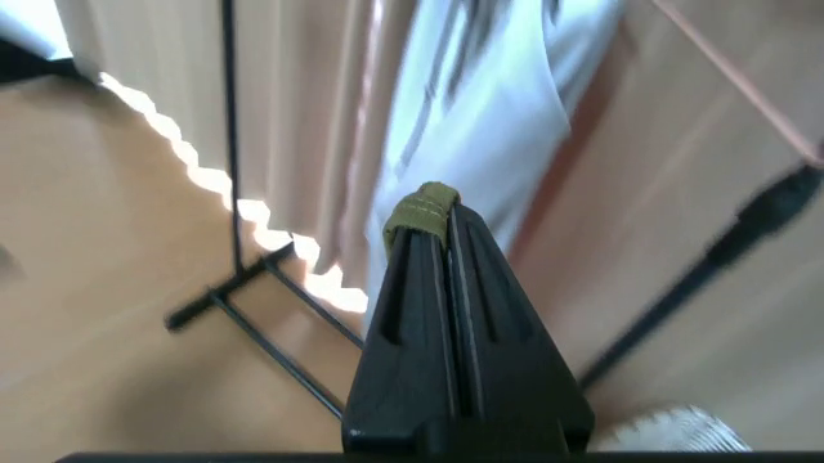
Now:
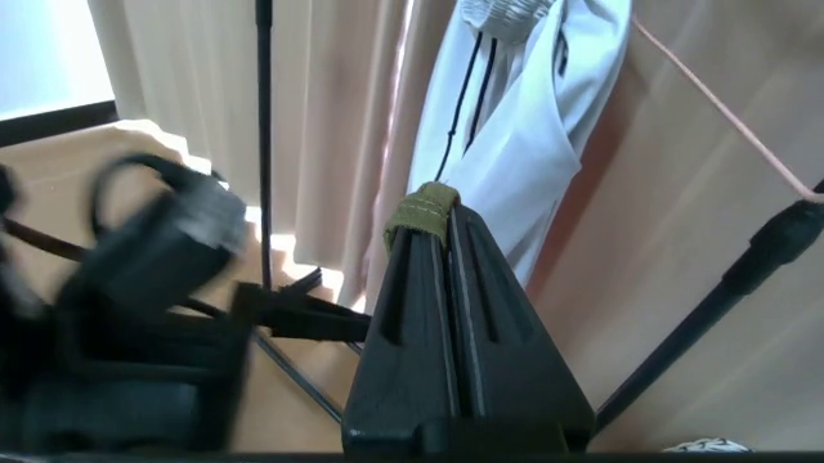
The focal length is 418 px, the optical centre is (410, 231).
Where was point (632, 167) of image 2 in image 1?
[618, 133]
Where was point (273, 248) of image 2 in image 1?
[243, 219]
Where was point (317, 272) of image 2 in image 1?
[290, 244]
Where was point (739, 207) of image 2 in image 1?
[726, 176]
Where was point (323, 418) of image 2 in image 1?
[294, 387]
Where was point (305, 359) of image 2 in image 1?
[278, 330]
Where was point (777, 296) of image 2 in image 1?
[756, 267]
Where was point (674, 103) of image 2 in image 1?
[665, 64]
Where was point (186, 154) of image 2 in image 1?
[150, 115]
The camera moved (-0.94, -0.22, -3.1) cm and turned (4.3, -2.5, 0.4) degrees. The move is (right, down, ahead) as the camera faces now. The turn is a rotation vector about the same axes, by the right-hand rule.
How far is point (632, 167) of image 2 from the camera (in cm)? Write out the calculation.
Same point in image 1: (618, 133)
Lens distortion: small
Corrected for the turn = (618, 133) rotated by (-4.3, 2.5, -0.4) degrees = (637, 162)
Disparity in x = 637 - 632 = 5 px, too small to triangulate
Estimated depth ~ 56.5 cm
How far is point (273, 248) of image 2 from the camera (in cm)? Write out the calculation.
Same point in image 1: (243, 219)
Lens distortion: small
Corrected for the turn = (243, 219) rotated by (-4.3, 2.5, -0.4) degrees = (264, 251)
Disparity in x = 264 - 273 = -9 px, too small to triangulate
Estimated depth ~ 118.3 cm
